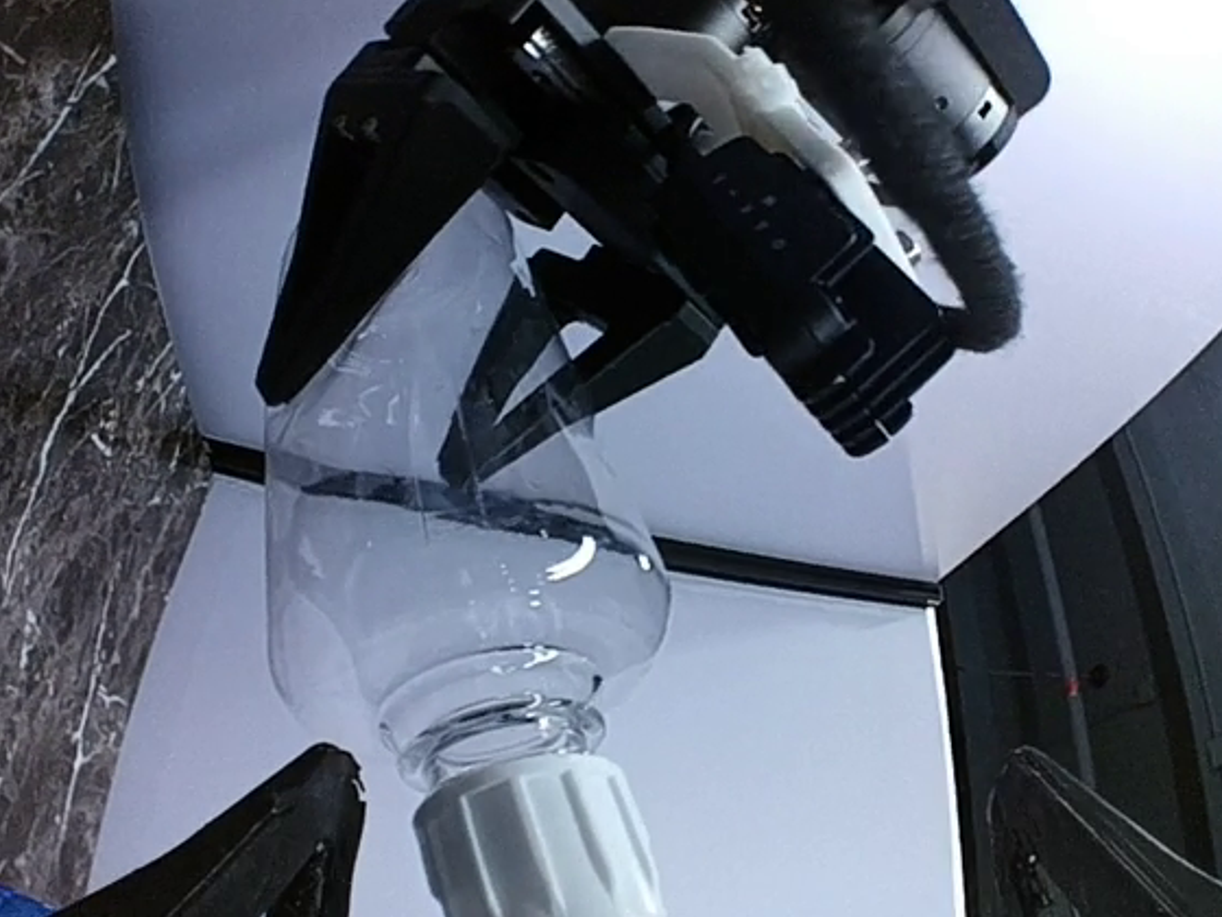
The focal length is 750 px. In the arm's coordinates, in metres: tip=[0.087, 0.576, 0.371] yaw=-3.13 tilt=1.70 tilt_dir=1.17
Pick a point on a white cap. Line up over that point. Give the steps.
White cap: pixel (535, 843)
Spot straight below the gripper: (487, 782)
Gap right in the image: about 0.006 m
Gap up in the image: about 0.009 m (as if seen from straight overhead; perspective puts the point's pixel below the landing spot)
Image right, in the arm's axes = (cos(yaw), sin(yaw)) = (cos(-3.13), sin(-3.13)) = (-1.000, -0.012)
Image up, in the arm's axes = (-sin(yaw), cos(yaw)) = (0.012, -1.000)
Move = gap right * image right + gap up * image up = 0.006 * (-1.000, -0.012) + 0.009 * (0.012, -1.000) = (-0.006, -0.009) m
Goal = tip + move = (0.087, 0.576) + (-0.006, -0.009) = (0.081, 0.567) m
Length of the move = sqrt((-0.006)^2 + (-0.009)^2) = 0.011 m
Already lined up (within 0.02 m)? 0.011 < 0.02, so yes
